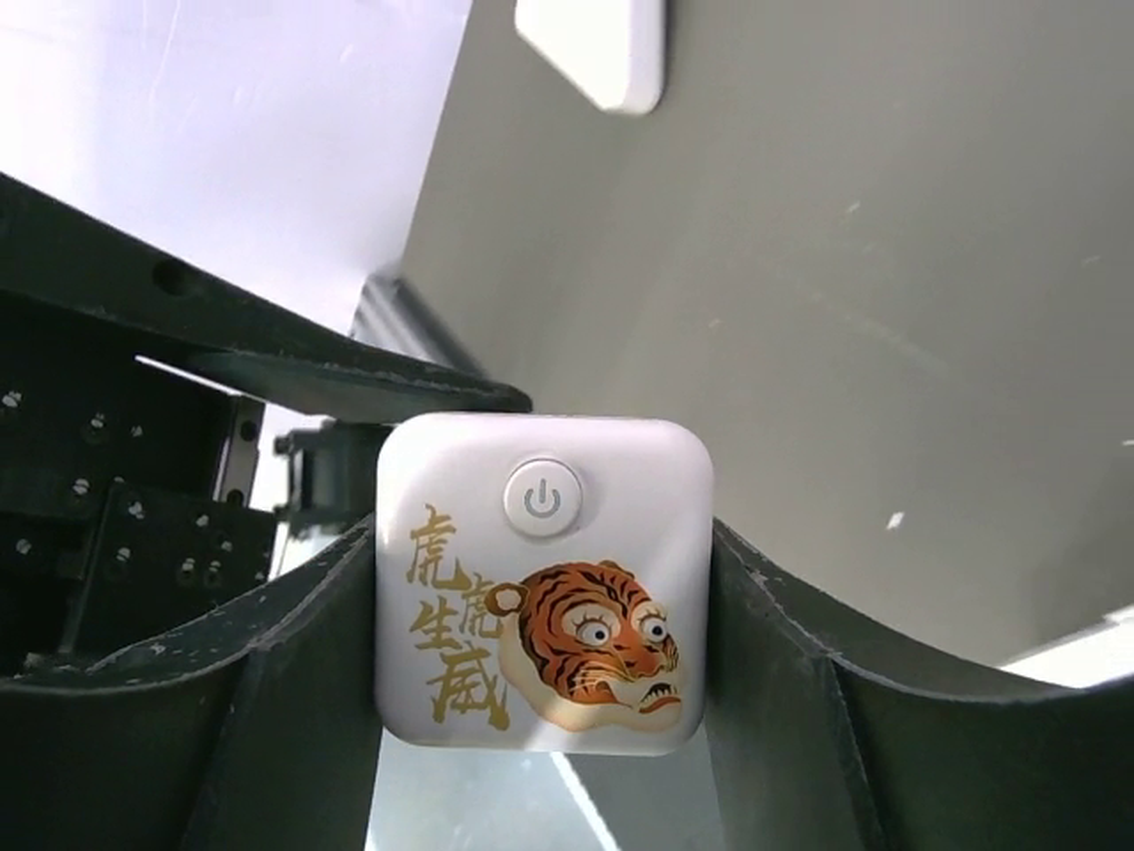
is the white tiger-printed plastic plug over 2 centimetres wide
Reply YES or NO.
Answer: YES
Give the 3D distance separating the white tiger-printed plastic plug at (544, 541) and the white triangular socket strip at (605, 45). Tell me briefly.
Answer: Around 38.5 centimetres.
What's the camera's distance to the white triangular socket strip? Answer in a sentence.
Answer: It's about 40.6 centimetres away.
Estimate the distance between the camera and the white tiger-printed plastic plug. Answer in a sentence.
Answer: It's 11.0 centimetres away.
